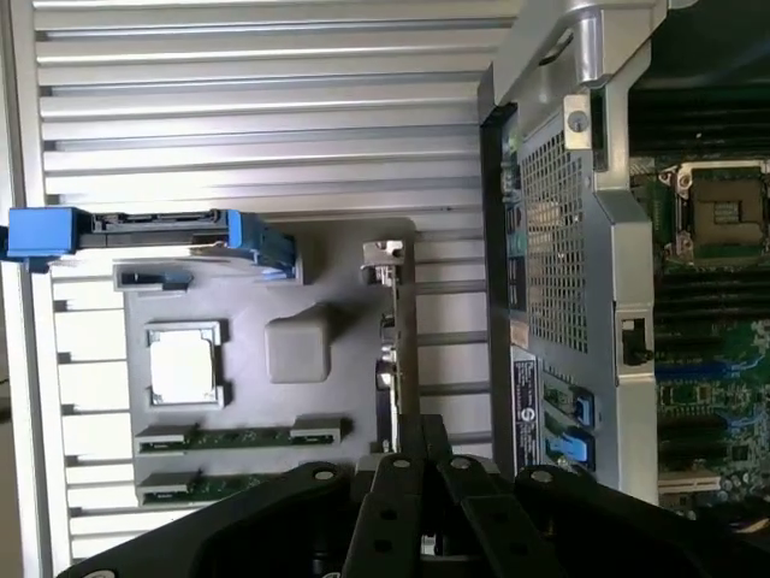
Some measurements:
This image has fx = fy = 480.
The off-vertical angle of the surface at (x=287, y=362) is 86 deg.
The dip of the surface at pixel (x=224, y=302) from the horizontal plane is 0 deg.
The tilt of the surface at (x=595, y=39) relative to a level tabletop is 34 deg.
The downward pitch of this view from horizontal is 88 deg.
